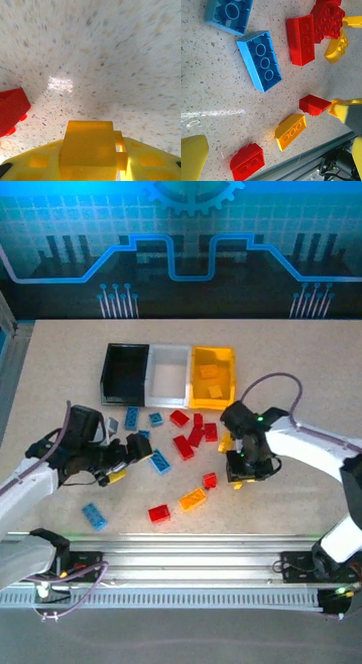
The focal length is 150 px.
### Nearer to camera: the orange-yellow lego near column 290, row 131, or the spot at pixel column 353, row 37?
Closer: the orange-yellow lego near column 290, row 131

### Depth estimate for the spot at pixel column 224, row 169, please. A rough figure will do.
That's 203 mm.

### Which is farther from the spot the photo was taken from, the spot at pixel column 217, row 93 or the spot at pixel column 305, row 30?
The spot at pixel column 305, row 30, I'd say.

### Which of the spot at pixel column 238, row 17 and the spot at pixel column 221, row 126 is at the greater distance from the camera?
Farther: the spot at pixel column 221, row 126

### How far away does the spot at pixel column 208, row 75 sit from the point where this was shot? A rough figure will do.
The camera is 154 mm from the spot at pixel column 208, row 75.

